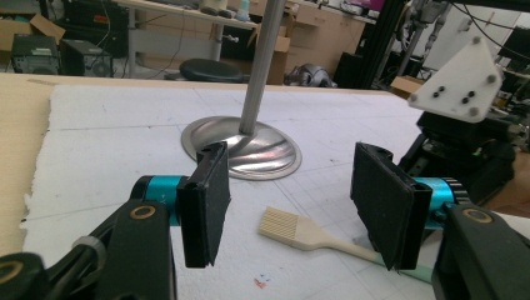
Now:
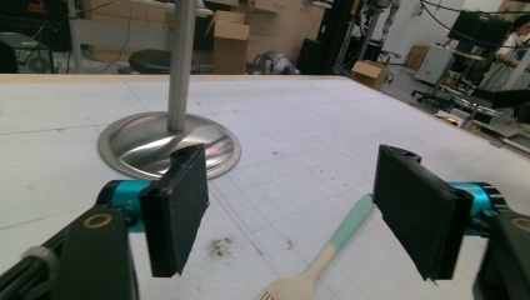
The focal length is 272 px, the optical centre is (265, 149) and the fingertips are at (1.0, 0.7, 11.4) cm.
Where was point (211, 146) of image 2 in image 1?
[276, 150]
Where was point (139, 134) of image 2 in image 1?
[214, 134]
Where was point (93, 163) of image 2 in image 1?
[180, 156]
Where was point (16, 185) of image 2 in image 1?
[128, 170]
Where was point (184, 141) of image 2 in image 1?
[251, 143]
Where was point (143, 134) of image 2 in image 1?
[217, 134]
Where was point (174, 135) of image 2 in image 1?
[243, 137]
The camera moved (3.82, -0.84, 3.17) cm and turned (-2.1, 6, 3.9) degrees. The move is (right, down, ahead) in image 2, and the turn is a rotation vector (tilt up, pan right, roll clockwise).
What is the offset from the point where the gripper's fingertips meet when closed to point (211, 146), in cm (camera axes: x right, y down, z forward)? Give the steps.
In image 1: (276, 150)
Lens distortion: small
Without the rotation = (276, 150) rotated by (2.1, -6, -3.9) degrees = (247, 140)
Shift in x = 247 - 211 = 36 px
Pixels from centre = 247 - 265 = -18 px
Depth = (focal length × move right - pixels from centre × move ahead) / shift = (272 × 3.82 - (-18) × 3.17) / 36 = (1039.04 - (-57.06)) / 36 = 1096.1 / 36 = 30.4 cm
Right of the camera = (x - centre x) × depth / focal length = (211 - 265) × 30.4 / 272 = -6.0 cm
Down from the camera = (y - centre y) × depth / focal length = (146 - 149) × 30.4 / 272 = -0.3 cm
From the fingertips = (right, down, depth) - fingertips = (-6.0, -0.3, 30.4) - (1.0, 0.7, 11.4) = (-7.0, -1.0, 19.0) cm
If I closed now, would that point be between the fingertips? no
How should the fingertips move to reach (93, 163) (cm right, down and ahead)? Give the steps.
In image 1: (180, 156)
Lens distortion: small
Without the rotation = (180, 156) rotated by (2.1, -6, -3.9) degrees = (148, 153)
Shift in x = 148 - 93 = 55 px
Pixels from centre = 148 - 265 = -117 px
Depth = (focal length × move right - pixels from centre × move ahead) / shift = (272 × 3.82 - (-117) × 3.17) / 55 = (1039.04 - (-370.89)) / 55 = 1409.93 / 55 = 25.6 cm
Right of the camera = (x - centre x) × depth / focal length = (93 - 265) × 25.6 / 272 = -16.2 cm
Down from the camera = (y - centre y) × depth / focal length = (163 - 149) × 25.6 / 272 = 1.3 cm
From the fingertips = (right, down, depth) - fingertips = (-16.2, 1.3, 25.6) - (1.0, 0.7, 11.4) = (-17.2, 0.6, 14.2) cm
If I closed now, would that point be between the fingertips? no
